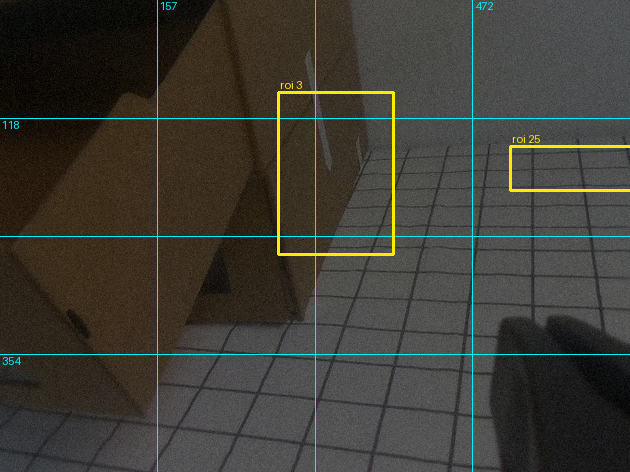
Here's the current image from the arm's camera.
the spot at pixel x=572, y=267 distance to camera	521 mm
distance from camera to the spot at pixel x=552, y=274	517 mm
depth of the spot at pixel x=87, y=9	514 mm
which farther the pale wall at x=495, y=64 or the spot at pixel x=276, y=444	The pale wall at x=495, y=64
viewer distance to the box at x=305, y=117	535 mm
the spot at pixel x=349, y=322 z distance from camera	504 mm
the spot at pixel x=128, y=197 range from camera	301 mm
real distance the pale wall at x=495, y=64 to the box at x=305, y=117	284 mm
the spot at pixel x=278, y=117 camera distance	468 mm
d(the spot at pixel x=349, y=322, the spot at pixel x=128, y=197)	252 mm
